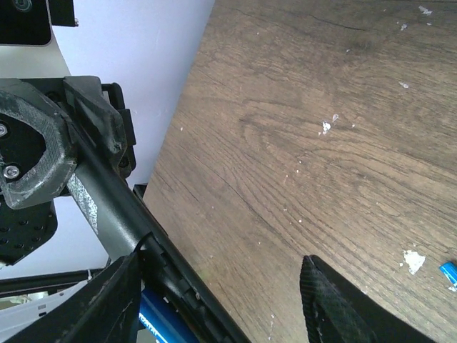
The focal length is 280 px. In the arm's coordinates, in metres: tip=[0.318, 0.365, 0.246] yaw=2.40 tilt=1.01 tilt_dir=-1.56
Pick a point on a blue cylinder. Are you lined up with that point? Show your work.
Blue cylinder: pixel (161, 323)
Spot straight below the gripper: (419, 250)
Offset right in the picture ≈ -0.021 m
Offset up in the picture ≈ -0.018 m
Picture right, in the arm's axes = (cos(yaw), sin(yaw)) = (cos(2.40), sin(2.40)) = (-0.737, 0.675)
Picture up, in the arm's axes = (-sin(yaw), cos(yaw)) = (-0.675, -0.737)
Move = offset right · picture right + offset up · picture up = -0.021 · (-0.737, 0.675) + (-0.018) · (-0.675, -0.737) = (0.028, -0.001) m
New position = tip + move = (0.318, 0.365) + (0.028, -0.001) = (0.346, 0.364) m
Distance to move = √(0.028² + (-0.001)²) = 0.028 m
Lined up (within 0.02 m)? 0.028 ≥ 0.02, so no
